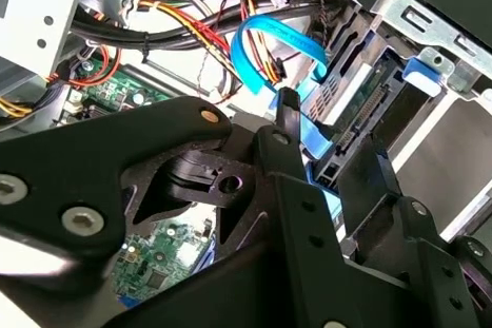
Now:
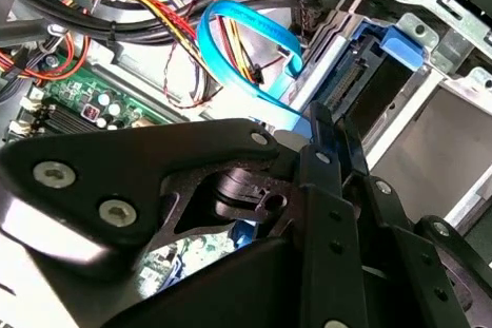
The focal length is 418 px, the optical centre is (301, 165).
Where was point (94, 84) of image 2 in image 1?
[127, 84]
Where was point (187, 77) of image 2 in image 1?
[215, 75]
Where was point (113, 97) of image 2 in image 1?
[146, 95]
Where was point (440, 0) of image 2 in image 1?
[457, 40]
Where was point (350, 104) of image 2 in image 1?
[376, 123]
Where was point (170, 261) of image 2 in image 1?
[206, 236]
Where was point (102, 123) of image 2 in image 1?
hidden
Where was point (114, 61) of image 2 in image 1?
[144, 61]
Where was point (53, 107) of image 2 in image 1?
[92, 107]
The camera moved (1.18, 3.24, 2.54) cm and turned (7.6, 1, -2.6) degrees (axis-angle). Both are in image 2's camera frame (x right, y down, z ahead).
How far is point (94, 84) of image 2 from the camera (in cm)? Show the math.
Same point in image 1: (127, 84)
Lens distortion: small
Without the rotation = (127, 84) rotated by (-7.6, -1, 2.6) degrees = (124, 132)
Disparity in y = 132 - 84 = 48 px
Pixels from centre = 132 - 165 = -33 px
Depth = (focal length * move down - pixels from centre * move ahead) / disparity = (418 * 3.24 - (-33) * 2.54) / 48 = (1354.32 - (-83.82)) / 48 = 1438.14 / 48 = 30.0 cm
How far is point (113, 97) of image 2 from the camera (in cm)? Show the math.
Same point in image 1: (146, 95)
Lens distortion: small
Without the rotation = (146, 95) rotated by (-7.6, -1, 2.6) degrees = (142, 144)
Disparity in y = 144 - 97 = 47 px
Pixels from centre = 144 - 165 = -21 px
Depth = (focal length * move down - pixels from centre * move ahead) / disparity = (418 * 3.24 - (-21) * 2.54) / 47 = (1354.32 - (-53.34)) / 47 = 1407.66 / 47 = 30.0 cm
